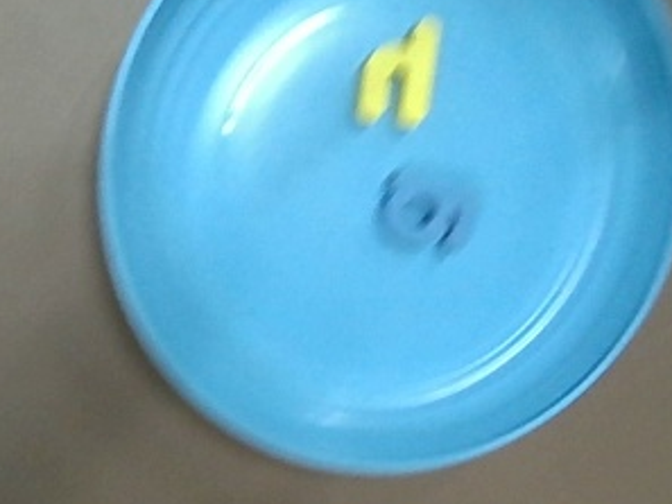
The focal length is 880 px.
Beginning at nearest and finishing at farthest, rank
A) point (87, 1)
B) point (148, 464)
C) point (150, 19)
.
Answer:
point (150, 19)
point (87, 1)
point (148, 464)

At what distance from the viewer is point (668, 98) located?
1.024 feet

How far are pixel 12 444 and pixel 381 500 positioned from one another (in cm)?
13.9

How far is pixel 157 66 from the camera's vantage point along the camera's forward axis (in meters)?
0.277

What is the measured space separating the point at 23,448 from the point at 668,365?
0.807 ft

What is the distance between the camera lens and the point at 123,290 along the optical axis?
10.56 inches

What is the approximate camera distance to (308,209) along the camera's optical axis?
304 mm

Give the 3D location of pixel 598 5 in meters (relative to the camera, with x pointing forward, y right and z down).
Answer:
(0.309, 0.085, -0.080)

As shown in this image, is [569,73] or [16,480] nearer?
[16,480]

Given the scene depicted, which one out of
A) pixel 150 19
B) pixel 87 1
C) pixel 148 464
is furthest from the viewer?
pixel 148 464

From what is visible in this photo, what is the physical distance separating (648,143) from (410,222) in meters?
0.085

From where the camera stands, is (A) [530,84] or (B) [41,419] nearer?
(B) [41,419]

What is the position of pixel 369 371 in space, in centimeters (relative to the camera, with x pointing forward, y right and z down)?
(31.6, 1.2, 4.3)

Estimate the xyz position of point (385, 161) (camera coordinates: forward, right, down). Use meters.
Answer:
(0.309, 0.016, -0.030)

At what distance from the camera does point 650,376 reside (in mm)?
353

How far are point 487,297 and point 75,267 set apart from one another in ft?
0.480

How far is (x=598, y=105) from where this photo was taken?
0.322 metres

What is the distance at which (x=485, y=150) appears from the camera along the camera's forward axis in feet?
1.040

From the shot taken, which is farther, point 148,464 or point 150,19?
point 148,464

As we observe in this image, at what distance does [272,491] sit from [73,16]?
0.180 meters

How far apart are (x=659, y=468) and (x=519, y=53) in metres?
0.174

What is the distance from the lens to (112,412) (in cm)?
29.9

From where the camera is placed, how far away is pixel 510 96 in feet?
1.039
